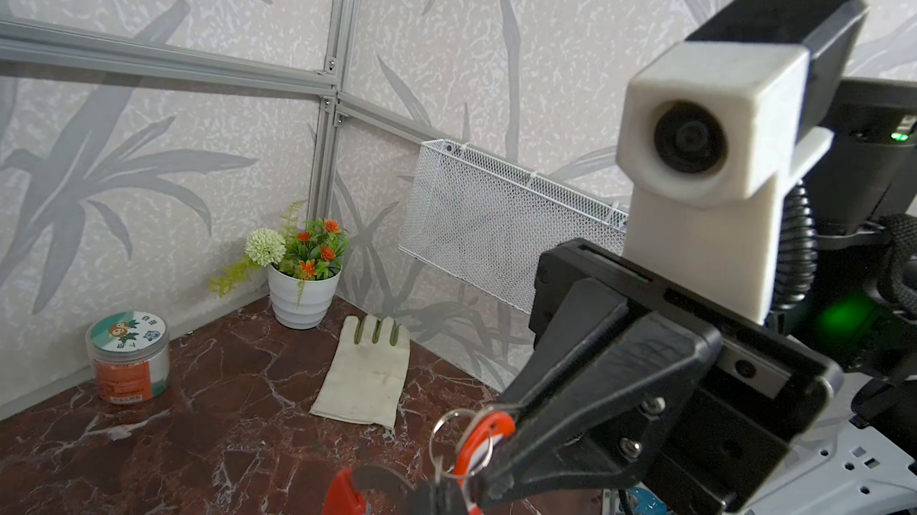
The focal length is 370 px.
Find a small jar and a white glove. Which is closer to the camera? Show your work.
Small jar: at (129, 337), depth ≈ 47.3 cm
White glove: at (361, 390), depth ≈ 62.3 cm
Depths: 47.3 < 62.3
Closer to the camera: small jar
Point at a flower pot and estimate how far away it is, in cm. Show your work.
Position in the image: (298, 314)
Edge pixels: (270, 296), (331, 301)
Span in the image = √((331 - 270)² + (301 - 296)²) = 61 px
Physical span ≈ 10.4 cm
Distance = focal length × physical span / span in the image = 370 × 10.4 / 61 = 63.1 cm
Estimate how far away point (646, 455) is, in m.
0.136
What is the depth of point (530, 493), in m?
0.124
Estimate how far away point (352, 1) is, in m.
0.655
